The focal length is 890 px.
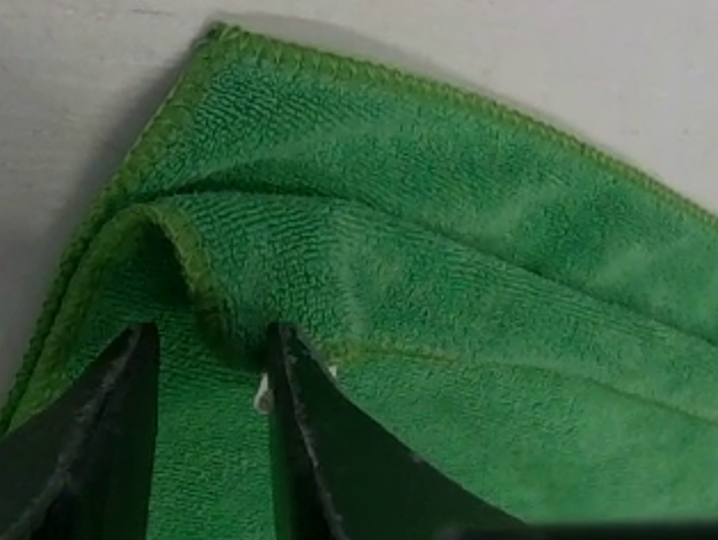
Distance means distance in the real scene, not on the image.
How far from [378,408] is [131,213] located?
3.12 inches

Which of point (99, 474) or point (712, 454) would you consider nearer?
point (99, 474)

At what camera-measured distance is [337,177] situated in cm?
17.5

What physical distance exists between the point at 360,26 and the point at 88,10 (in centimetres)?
5.2

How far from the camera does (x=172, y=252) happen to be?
160mm

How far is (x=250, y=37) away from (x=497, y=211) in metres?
0.07

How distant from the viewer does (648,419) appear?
0.846ft

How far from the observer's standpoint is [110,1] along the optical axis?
0.14 metres

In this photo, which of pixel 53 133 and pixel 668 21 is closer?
pixel 53 133

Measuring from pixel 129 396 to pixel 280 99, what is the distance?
65 millimetres

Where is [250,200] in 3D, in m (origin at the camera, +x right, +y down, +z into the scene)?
(-0.020, -0.013, 0.162)

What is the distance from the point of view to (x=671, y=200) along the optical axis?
0.23 metres

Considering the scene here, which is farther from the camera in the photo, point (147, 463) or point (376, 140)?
point (376, 140)

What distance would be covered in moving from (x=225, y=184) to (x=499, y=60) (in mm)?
65

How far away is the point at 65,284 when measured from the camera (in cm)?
15.3

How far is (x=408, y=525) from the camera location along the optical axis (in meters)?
0.07

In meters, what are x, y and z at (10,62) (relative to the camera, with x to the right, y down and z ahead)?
(-0.055, -0.033, 0.134)

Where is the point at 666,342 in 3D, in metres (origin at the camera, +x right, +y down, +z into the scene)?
(0.080, 0.018, 0.245)

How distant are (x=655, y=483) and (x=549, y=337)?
0.08 meters

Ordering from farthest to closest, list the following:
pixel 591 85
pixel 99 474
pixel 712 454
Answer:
1. pixel 712 454
2. pixel 591 85
3. pixel 99 474

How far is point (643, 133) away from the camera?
21.8 cm

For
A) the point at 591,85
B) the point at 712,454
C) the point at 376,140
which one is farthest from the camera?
the point at 712,454

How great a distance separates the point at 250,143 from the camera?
15.9 centimetres
